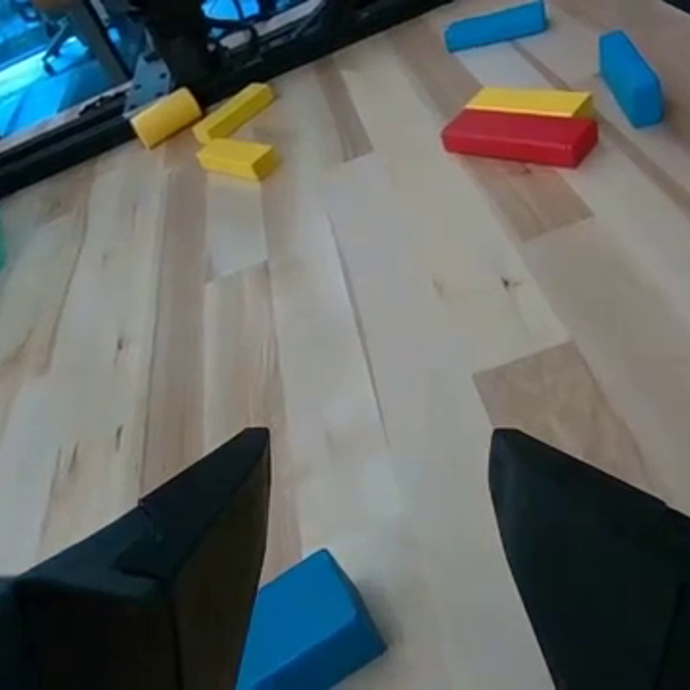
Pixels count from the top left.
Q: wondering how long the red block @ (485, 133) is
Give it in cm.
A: 9.3 cm
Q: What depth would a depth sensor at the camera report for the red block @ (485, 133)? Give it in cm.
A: 37.8 cm
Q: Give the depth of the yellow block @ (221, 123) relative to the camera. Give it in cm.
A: 53.8 cm
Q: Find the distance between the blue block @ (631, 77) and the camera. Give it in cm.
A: 34.3 cm
